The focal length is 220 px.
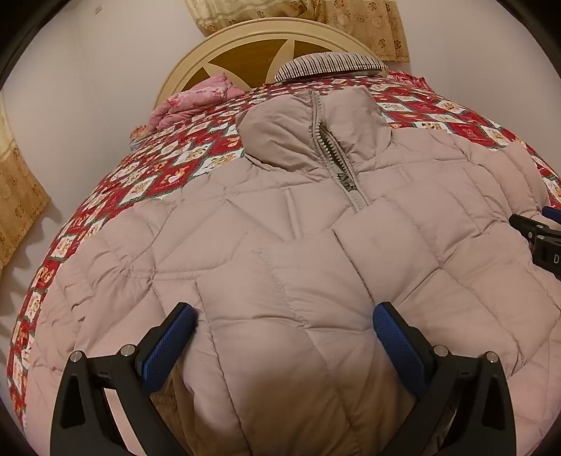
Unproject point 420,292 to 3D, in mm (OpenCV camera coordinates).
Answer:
(68, 25, 89)

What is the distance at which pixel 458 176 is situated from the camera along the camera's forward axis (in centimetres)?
13.5

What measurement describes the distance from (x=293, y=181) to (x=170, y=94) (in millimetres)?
1699

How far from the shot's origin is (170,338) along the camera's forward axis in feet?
0.26

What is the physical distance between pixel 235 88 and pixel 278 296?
1.33 m

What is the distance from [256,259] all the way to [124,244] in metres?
0.12

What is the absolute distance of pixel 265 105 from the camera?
19.5 cm

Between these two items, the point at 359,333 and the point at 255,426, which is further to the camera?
the point at 359,333

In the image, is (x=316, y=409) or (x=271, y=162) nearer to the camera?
(x=316, y=409)

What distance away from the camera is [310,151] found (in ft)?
0.61

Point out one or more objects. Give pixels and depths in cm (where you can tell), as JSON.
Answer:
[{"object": "cream headboard", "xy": [259, 42]}, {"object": "striped pillow", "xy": [329, 65], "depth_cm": 84.9}, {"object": "beige quilted puffer jacket", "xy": [315, 218], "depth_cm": 14.8}, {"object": "folded pink blanket", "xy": [196, 102], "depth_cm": 90.9}]

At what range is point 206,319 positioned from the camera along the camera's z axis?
10.2 centimetres

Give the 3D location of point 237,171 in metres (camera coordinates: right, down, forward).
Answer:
(-0.051, -0.078, 0.229)

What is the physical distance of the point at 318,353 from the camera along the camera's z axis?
83 mm

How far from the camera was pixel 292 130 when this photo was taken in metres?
0.19

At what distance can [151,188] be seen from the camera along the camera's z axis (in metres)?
0.32

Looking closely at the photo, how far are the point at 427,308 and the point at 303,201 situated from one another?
117mm

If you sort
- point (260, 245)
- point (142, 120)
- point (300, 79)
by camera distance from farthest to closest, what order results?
point (142, 120) > point (300, 79) > point (260, 245)
